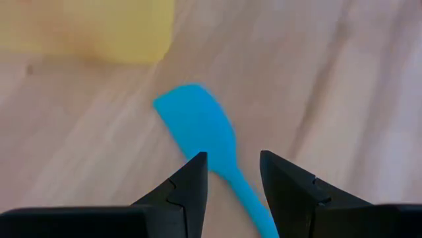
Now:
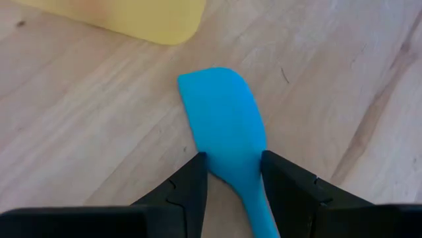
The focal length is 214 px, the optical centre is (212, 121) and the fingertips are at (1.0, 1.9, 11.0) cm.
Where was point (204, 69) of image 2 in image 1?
[176, 87]
